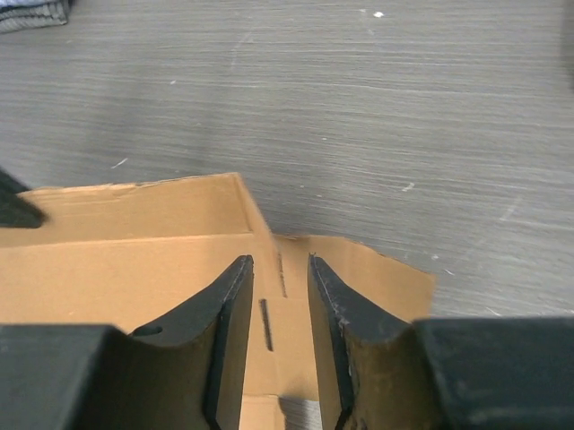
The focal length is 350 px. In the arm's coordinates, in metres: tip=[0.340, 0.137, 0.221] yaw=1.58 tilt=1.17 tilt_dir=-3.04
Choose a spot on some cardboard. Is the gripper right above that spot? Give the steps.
Cardboard: at (120, 253)
Going straight down, the gripper lands at: (327, 296)
Error right in the picture ≈ -0.140 m
Error up in the picture ≈ 0.025 m
Picture right, in the arm's axes = (cos(yaw), sin(yaw)) = (cos(1.58), sin(1.58)) = (-0.009, 1.000)
Picture up, in the arm's axes = (-sin(yaw), cos(yaw)) = (-1.000, -0.009)
Move = error right × picture right + error up × picture up = -0.140 × (-0.009, 1.000) + 0.025 × (-1.000, -0.009) = (-0.024, -0.140) m
New position = tip + move = (0.340, 0.137) + (-0.024, -0.140) = (0.316, -0.003) m
Distance to move = √((-0.024)² + (-0.140)²) = 0.142 m
Lined up (within 0.02 m)? 0.142 ≥ 0.02, so no
